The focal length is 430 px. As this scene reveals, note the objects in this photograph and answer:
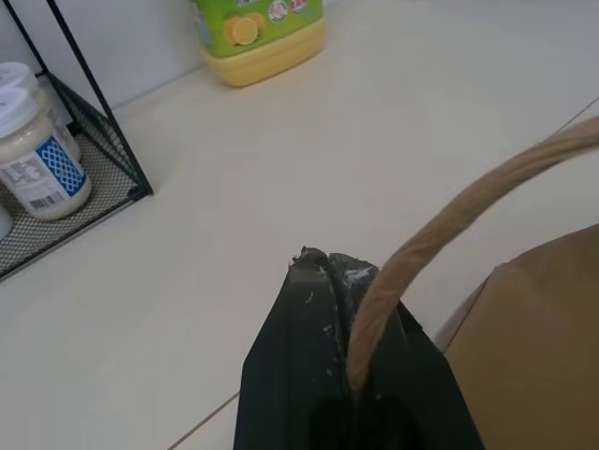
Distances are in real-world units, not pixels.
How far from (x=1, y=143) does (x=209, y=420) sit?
0.25 m

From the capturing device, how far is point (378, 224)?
0.985ft

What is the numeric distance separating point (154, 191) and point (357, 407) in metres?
0.34

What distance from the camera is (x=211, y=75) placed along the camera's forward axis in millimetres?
510

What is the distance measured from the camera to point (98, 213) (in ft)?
1.18

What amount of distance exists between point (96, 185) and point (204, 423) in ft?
0.85

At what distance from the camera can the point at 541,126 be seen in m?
0.35

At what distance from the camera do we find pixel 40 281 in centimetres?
31.7

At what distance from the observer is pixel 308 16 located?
0.46m

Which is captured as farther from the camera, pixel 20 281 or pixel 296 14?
pixel 296 14

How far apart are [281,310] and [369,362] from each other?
18 millimetres

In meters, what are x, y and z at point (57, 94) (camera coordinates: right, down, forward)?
(-0.256, -0.139, 0.440)

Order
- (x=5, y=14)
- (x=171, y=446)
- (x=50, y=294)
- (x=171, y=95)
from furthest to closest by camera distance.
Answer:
(x=171, y=95)
(x=5, y=14)
(x=50, y=294)
(x=171, y=446)

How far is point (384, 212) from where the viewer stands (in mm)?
307

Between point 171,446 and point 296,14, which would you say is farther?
point 296,14

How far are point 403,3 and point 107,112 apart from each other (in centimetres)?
44.3

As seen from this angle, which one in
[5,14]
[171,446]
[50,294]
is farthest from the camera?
[5,14]

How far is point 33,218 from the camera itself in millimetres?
371

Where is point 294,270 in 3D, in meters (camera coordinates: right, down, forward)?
(-0.001, 0.009, 0.084)

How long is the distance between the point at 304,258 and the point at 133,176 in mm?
326

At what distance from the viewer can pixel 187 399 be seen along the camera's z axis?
0.769 feet

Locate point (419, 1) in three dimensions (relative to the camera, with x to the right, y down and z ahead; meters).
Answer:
(0.160, -0.298, 0.565)

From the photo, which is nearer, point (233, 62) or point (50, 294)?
point (50, 294)
